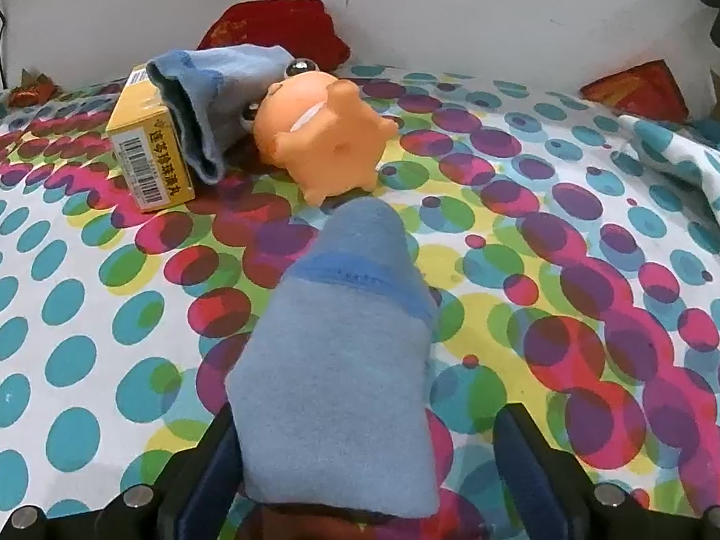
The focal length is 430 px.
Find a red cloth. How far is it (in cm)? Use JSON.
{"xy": [274, 29], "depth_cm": 22.7}
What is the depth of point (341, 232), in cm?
11.3
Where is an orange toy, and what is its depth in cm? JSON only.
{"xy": [327, 135], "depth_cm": 15.3}
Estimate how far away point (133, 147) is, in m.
0.156
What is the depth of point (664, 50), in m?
0.224
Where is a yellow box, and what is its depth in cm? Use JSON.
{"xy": [150, 142], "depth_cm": 15.7}
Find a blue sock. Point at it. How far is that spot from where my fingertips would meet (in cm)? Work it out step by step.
Where the fingertips would meet: pixel (377, 418), depth: about 12.9 cm
Blue sock: pixel (336, 377), depth: about 9.1 cm
Ahead = object depth - fingertip depth = 9.1 - 12.9 = -3.8 cm
Right of the fingertips: about -0.9 cm
Down from the fingertips: about -2.0 cm
Total distance = sqrt(ahead^2 + right^2 + down^2) = sqrt((-3.8)^2 + (-0.9)^2 + (-2.0)^2) = 4.4 cm
